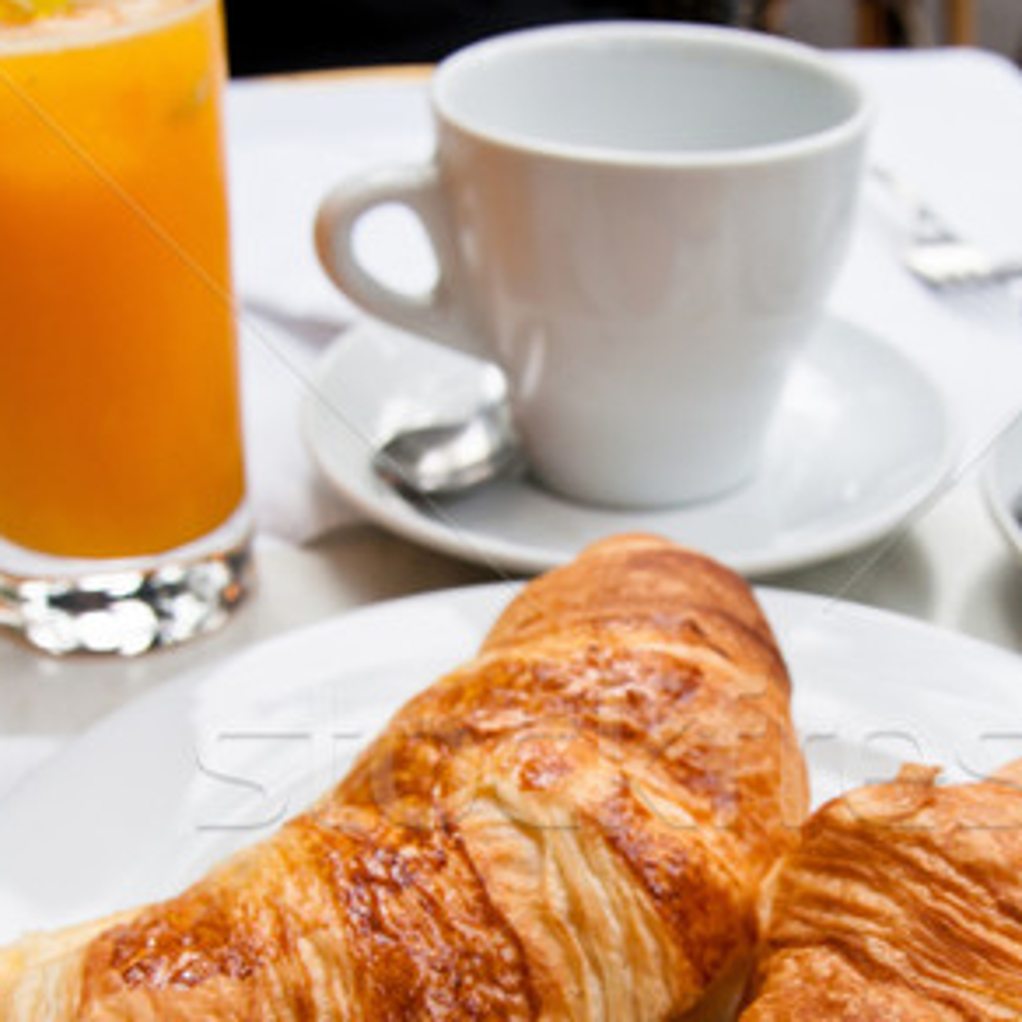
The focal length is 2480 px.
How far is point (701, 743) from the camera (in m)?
0.403
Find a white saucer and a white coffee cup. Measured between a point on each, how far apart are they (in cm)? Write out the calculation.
White saucer: at (764, 526), depth ≈ 51.4 cm
White coffee cup: at (624, 239), depth ≈ 48.3 cm
Offset across the image ≈ 6.0 cm
Depth offset = 51.4 - 48.3 = 3.1 cm
Distance = √(offset across the image² + depth offset²) = √(6.0² + 3.1²) = 6.8 cm
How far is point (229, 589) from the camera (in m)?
0.496
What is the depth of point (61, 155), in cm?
44.3
